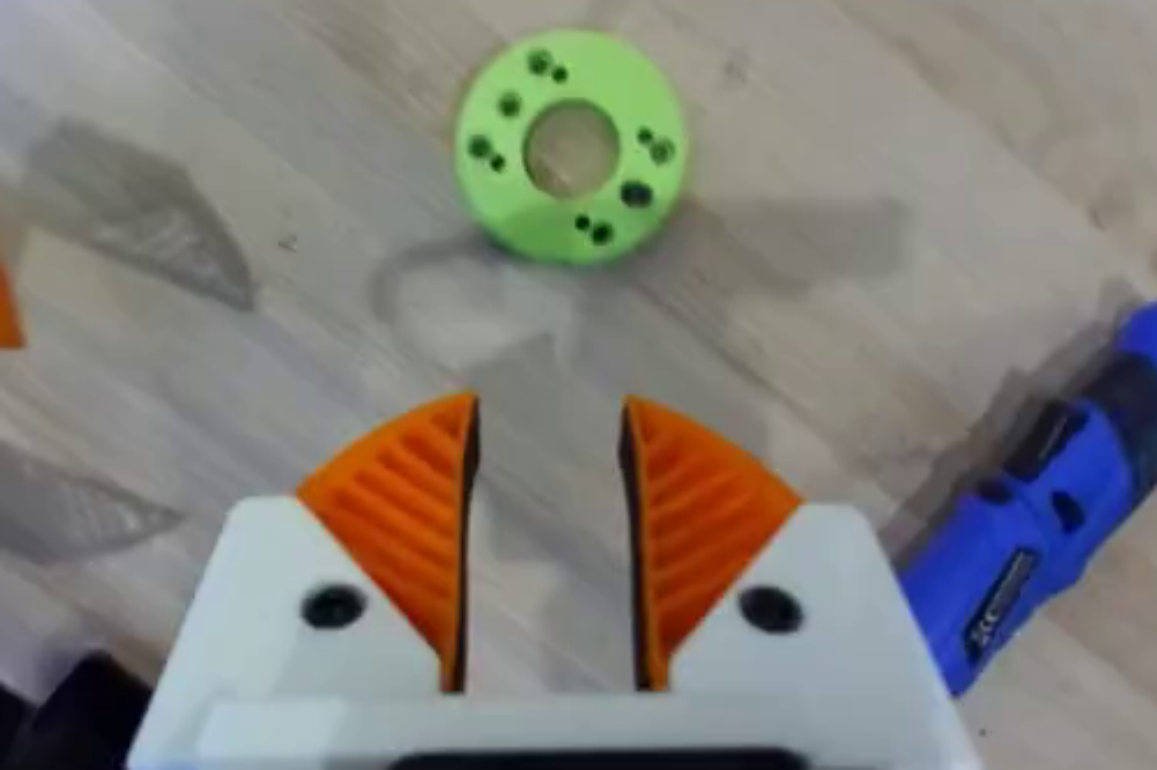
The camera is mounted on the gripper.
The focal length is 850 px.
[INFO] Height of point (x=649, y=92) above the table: 0.8 inches.
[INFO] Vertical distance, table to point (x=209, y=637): 10.2 inches.
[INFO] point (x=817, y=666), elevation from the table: 10.3 inches.
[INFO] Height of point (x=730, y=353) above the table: 0.0 inches.
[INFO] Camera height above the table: 13.9 inches.
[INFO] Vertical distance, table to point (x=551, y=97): 0.8 inches.
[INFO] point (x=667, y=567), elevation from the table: 9.5 inches.
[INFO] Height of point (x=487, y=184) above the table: 0.8 inches.
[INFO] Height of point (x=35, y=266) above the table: 0.0 inches.
